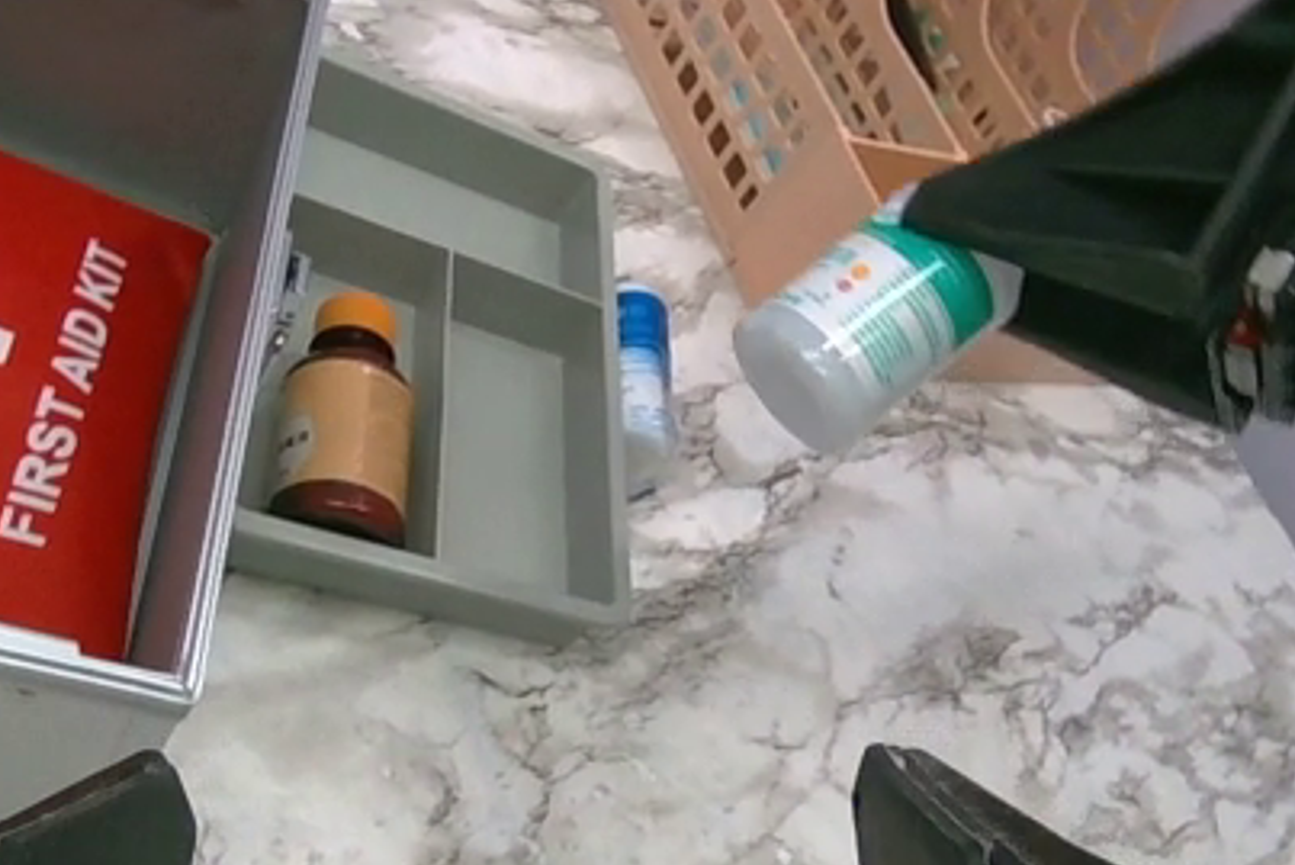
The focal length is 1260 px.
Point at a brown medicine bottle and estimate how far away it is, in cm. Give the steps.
Pixel: (345, 442)
Edges: (281, 411), (409, 422)
Span in the image = √((409 − 281)² + (422 − 411)²) = 128 px
Actual span ≈ 4.1 cm
Depth = focal length × actual span ÷ span in the image = 1260 × 4.1 ÷ 128 = 40.4 cm
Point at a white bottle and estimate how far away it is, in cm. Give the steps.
Pixel: (894, 303)
Edges: (766, 407), (962, 250)
Span in the image = √((962 − 766)² + (407 − 250)²) = 251 px
Actual span ≈ 6.3 cm
Depth = focal length × actual span ÷ span in the image = 1260 × 6.3 ÷ 251 = 31.6 cm
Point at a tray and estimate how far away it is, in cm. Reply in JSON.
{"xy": [428, 207], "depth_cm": 52.9}
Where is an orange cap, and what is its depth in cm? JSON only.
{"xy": [358, 310], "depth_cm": 43.1}
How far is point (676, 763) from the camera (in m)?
0.454
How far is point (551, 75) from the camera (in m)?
0.621
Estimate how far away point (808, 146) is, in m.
0.565
